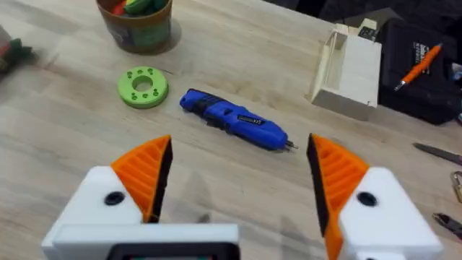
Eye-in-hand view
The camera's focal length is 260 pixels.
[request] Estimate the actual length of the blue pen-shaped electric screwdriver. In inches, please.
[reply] 8.7 inches or so.
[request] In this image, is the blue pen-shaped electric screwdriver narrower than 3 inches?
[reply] Yes
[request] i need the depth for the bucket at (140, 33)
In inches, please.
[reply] It's about 19.6 inches away.
